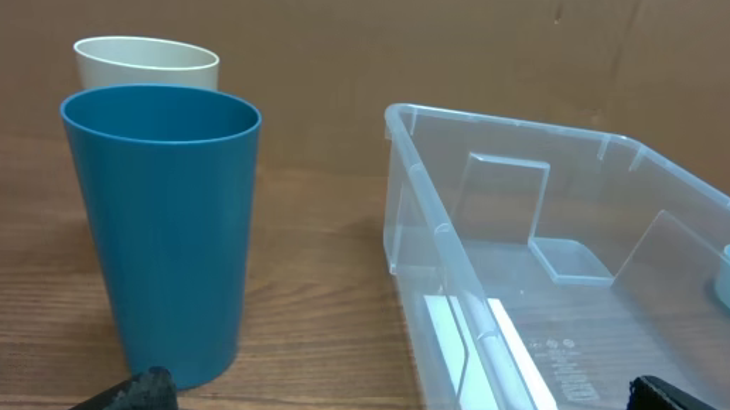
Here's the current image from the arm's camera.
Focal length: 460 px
<question>To push the container seen at 559,235 off the farther of the photo's left and right edges, which side of it do I poke, right or left? Return JSON.</question>
<answer>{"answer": "right"}</answer>
<question>Suppose the image is cut in two down the middle and only the left piece is saved. Is the part of the container seen at 559,235 in the saved piece? Return JSON.</question>
<answer>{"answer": "no"}</answer>
